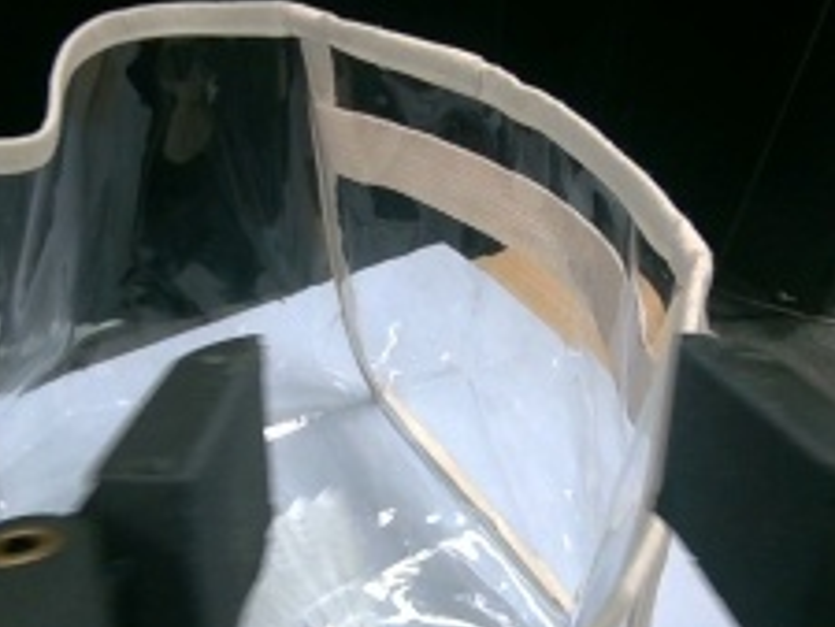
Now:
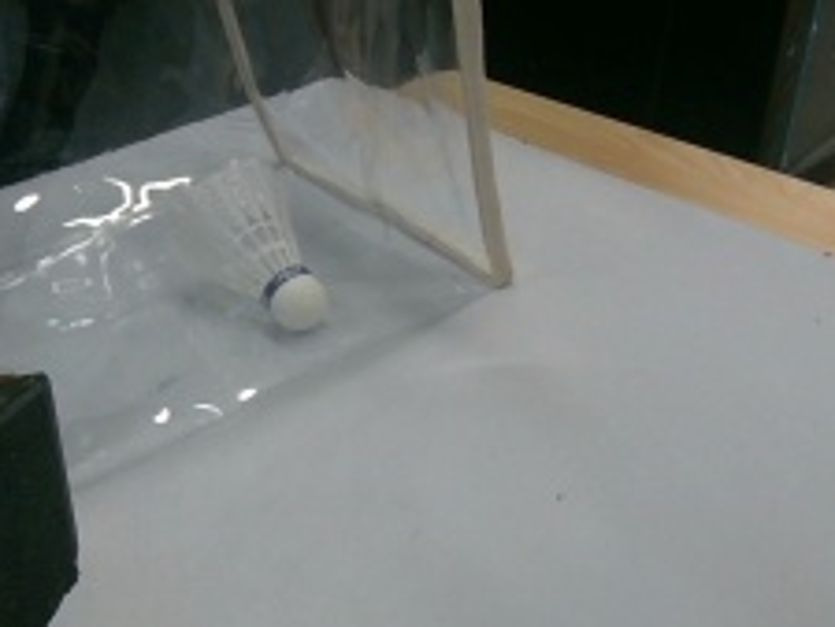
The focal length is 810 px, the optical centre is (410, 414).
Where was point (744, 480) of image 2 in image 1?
out of view
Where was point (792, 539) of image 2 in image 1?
out of view
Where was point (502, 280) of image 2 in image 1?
out of view
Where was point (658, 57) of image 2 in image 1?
[766, 134]
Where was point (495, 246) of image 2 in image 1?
out of view
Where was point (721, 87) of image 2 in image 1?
[827, 169]
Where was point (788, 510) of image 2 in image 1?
out of view
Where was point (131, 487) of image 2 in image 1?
out of view
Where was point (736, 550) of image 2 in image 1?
out of view
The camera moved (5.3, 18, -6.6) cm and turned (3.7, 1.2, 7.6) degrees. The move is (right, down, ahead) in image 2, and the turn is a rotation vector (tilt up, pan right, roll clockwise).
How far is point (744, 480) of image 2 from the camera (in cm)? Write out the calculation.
Match in image 1: out of view, so can't triangulate
Estimated depth ≈ 27.6 cm
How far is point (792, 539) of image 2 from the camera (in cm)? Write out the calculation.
Match in image 1: out of view, so can't triangulate
Estimated depth ≈ 25.6 cm
